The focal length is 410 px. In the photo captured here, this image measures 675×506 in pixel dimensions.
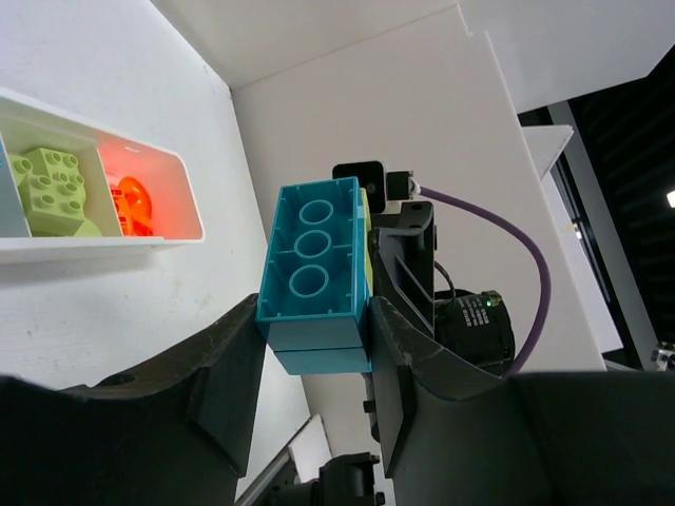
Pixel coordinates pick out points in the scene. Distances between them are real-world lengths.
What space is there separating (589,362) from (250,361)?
2.617ft

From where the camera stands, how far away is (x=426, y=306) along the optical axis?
0.24 m

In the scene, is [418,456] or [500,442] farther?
[418,456]

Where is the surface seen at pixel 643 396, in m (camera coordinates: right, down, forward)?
(0.024, 0.011, 0.033)

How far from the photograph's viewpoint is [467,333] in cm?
29.8

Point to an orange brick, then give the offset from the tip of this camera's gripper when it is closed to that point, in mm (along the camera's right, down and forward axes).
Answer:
(132, 201), offset (-193, -71, 243)

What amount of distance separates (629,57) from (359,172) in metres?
1.31

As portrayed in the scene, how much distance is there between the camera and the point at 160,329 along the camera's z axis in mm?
415

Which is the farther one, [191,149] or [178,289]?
[191,149]

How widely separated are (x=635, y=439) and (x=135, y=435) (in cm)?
5.4

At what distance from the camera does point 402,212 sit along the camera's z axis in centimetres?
27.0

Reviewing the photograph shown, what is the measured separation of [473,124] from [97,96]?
0.65 m

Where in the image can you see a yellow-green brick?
(367,260)

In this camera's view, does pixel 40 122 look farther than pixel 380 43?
No

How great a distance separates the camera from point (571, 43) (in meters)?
1.06

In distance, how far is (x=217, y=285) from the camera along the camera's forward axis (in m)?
0.56

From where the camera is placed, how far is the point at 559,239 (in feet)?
2.53

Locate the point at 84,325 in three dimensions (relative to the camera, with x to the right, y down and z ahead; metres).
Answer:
(-0.202, 0.053, 0.324)

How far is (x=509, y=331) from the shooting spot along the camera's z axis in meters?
0.30
